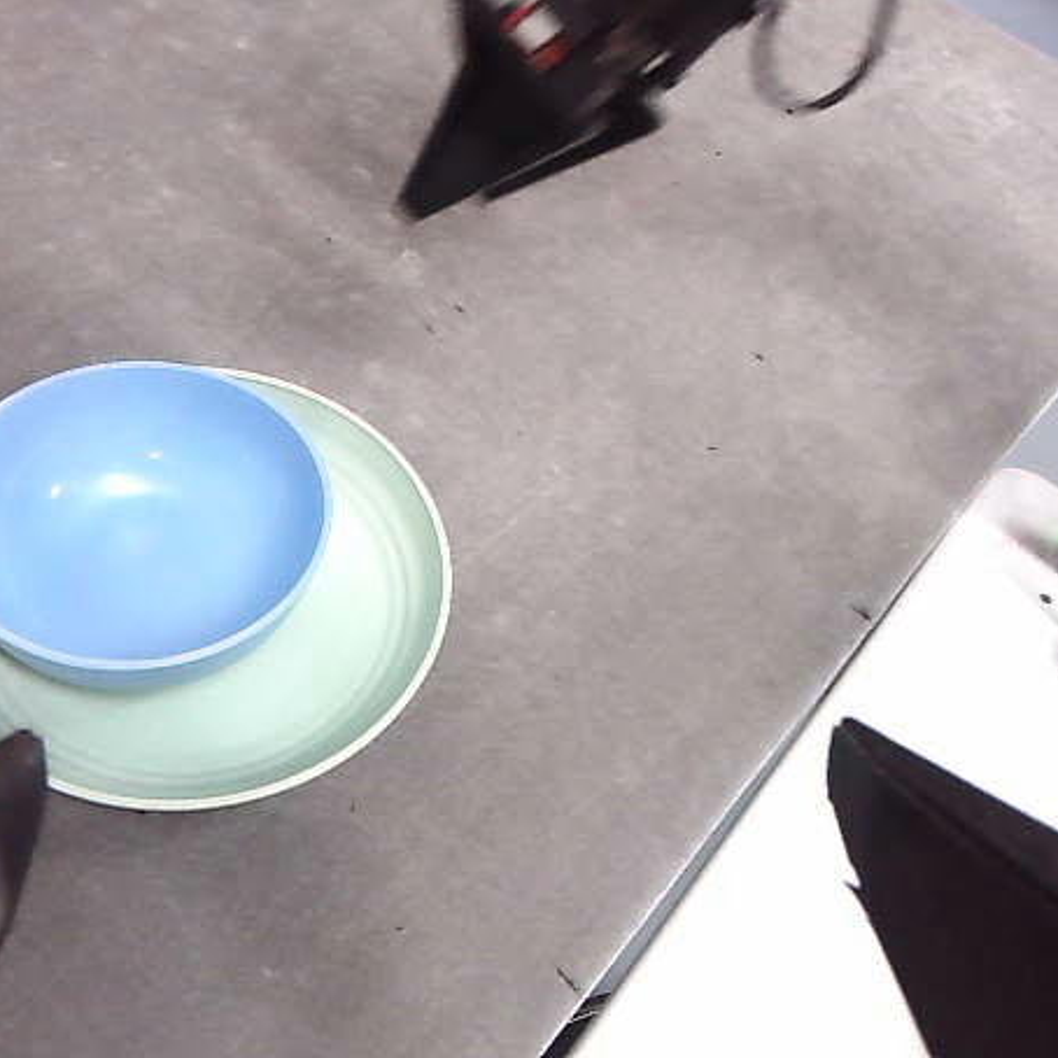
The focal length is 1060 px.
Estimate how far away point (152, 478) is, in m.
0.44
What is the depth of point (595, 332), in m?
0.56
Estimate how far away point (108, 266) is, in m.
0.53
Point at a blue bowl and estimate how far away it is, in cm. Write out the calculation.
Position in the image: (131, 516)
Endpoints: (2, 645), (253, 394)
Span in pixels = √((253 - 2)² + (645 - 394)²) = 355 px
Actual span ≈ 13.6 cm
Distance = focal length × actual span / span in pixels = 1060 × 13.6 / 355 = 40.6 cm
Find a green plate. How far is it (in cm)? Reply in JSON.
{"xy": [266, 721], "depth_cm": 39.3}
